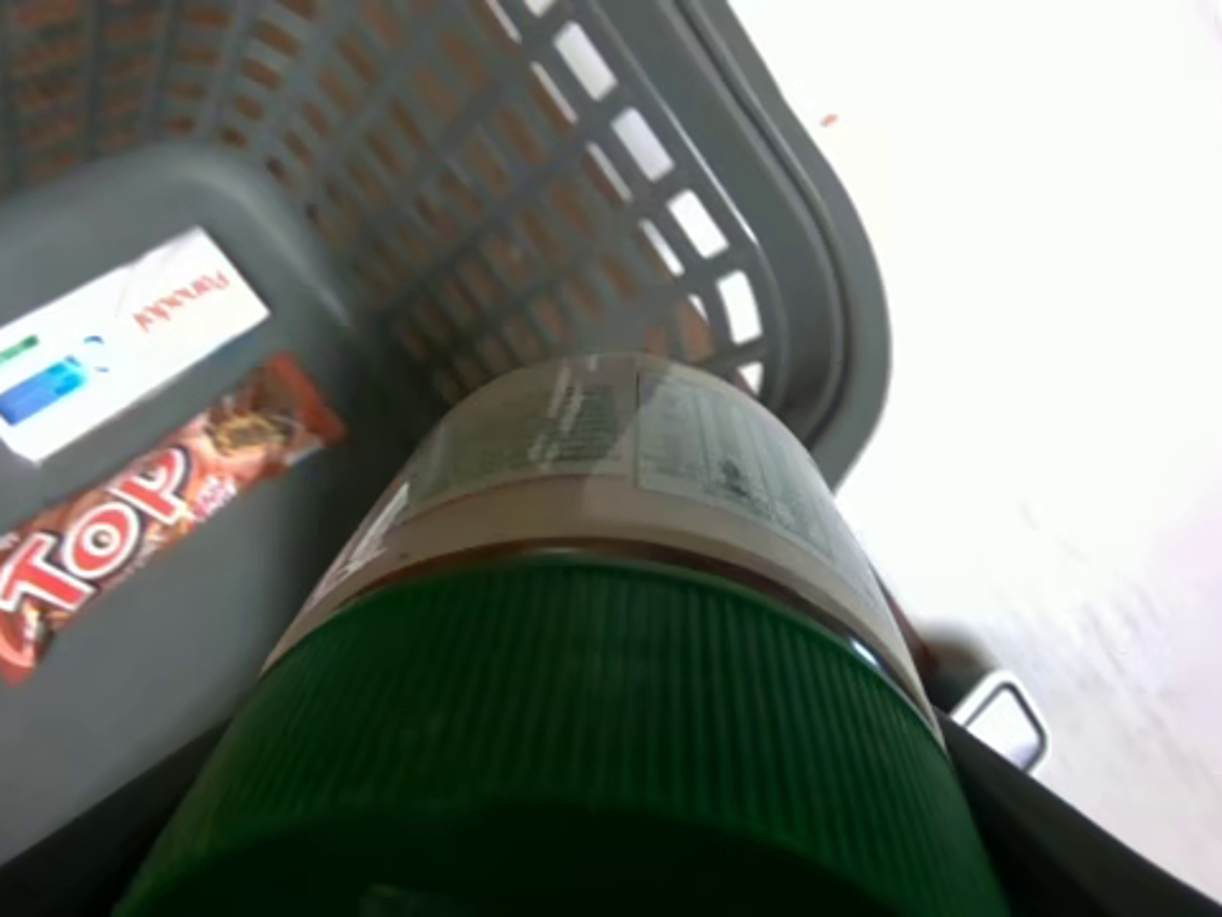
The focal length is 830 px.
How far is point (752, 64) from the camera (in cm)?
27.6
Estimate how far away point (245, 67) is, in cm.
36.9
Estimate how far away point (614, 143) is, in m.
0.31
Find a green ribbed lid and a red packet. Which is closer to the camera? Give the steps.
Green ribbed lid: at (566, 734), depth ≈ 5.6 cm
Red packet: at (16, 589), depth ≈ 32.2 cm
Depths: 5.6 < 32.2
Closer: green ribbed lid
